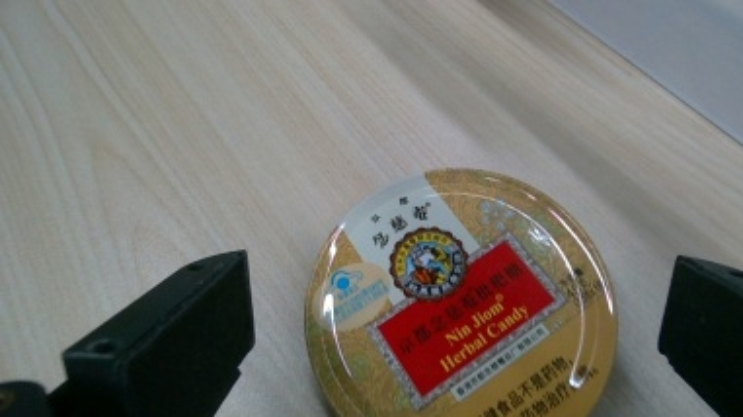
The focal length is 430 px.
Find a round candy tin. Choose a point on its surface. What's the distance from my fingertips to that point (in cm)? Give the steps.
Where the fingertips would meet: at (446, 258), depth ≈ 11.2 cm
Round candy tin: at (461, 320), depth ≈ 9.4 cm
Forward = object depth - fingertip depth = 9.4 - 11.2 = -1.8 cm
Right of the fingertips ≈ 0.2 cm
Down from the fingertips ≈ 1.3 cm
Straight-line distance = sqrt(forward^2 + right^2 + down^2) = sqrt((-1.8)^2 + 0.2^2 + 1.3^2) = 2.2 cm
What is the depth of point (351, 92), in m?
0.150
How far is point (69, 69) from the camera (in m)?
0.164
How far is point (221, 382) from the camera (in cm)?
7.5
